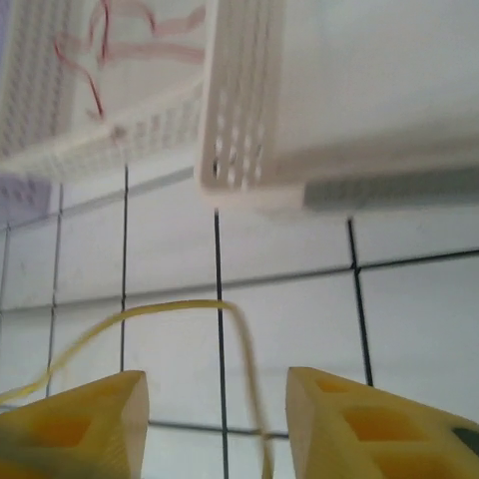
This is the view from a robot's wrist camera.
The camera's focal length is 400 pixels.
**How much further along its pointing direction must the tool tip go to reach the level of the white basket at x=27, y=114? No need to be exact. Say it as you would aloud.**
thirty-five centimetres

**Measure the sideways offset of the white basket at x=27, y=114 from the jaws. No need to be exact. Say it as you would aloud.**
nineteen centimetres left

**How far do you have to raise or lower the gripper, in its own frame, to point straight at the white basket at x=27, y=114? No need to be exact. Say it as you would aloud.**
one centimetre up

